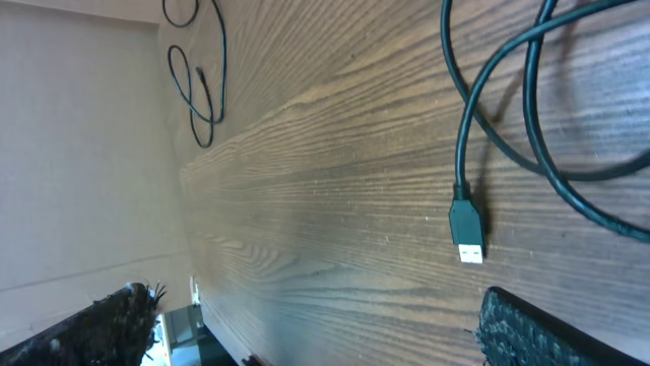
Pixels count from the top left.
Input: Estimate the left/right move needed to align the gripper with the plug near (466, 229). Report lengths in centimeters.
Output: Taken left-right from the claw, the plug near (466, 229) is located 7.5 centimetres right.
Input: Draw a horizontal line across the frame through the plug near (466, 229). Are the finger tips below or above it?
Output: In the frame, the finger tips are below the plug near (466, 229).
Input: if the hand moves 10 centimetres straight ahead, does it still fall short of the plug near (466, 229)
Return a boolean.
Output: False
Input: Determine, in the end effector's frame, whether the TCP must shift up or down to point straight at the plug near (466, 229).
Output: For pointing at the plug near (466, 229), the required vertical shift in the tool frame is down.
